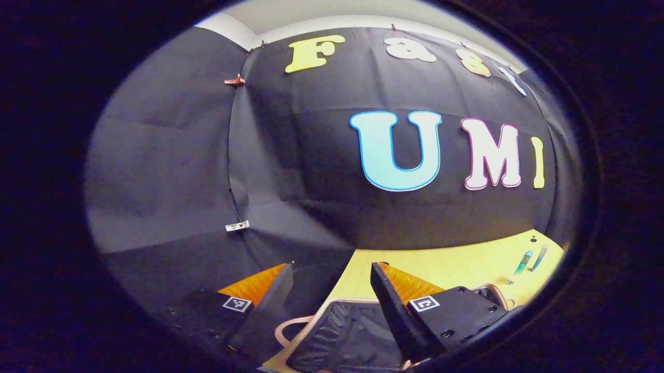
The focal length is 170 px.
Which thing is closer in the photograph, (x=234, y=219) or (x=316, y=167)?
(x=234, y=219)

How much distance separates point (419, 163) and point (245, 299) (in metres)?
0.583

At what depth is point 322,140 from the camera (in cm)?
57.2

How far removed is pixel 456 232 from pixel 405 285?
2.138 ft

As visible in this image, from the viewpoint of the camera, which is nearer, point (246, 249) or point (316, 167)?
point (246, 249)

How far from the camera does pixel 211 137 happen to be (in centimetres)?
47.3

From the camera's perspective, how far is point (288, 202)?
641 millimetres

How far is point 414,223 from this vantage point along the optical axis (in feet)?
1.920

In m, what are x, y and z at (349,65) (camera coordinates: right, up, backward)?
(0.057, 0.566, -0.483)

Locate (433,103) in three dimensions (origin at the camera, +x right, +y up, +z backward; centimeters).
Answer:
(35.3, 35.7, -45.0)

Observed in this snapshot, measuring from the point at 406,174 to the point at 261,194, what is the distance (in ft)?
1.719

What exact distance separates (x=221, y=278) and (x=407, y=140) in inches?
30.78

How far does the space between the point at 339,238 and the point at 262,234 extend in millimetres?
321

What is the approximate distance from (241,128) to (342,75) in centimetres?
46.4

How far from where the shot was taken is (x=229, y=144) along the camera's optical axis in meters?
0.540

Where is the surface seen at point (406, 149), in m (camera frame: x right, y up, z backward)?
(0.238, 0.155, -0.510)

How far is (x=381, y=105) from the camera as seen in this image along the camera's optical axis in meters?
0.496

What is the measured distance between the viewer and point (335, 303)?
38.4 centimetres

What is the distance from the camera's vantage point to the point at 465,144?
0.449 metres

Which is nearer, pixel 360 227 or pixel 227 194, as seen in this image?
pixel 227 194

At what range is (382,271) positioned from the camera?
4.73 inches
